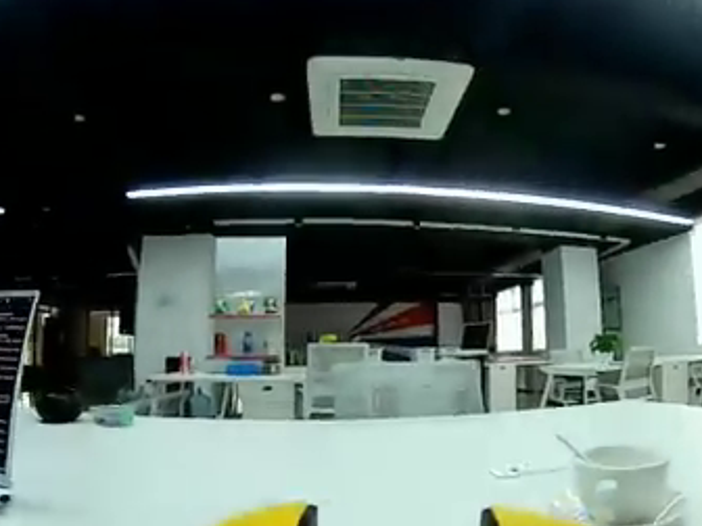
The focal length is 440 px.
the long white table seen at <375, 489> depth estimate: 0.5 meters
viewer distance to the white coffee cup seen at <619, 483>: 0.3 meters
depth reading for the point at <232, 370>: 3.8 meters
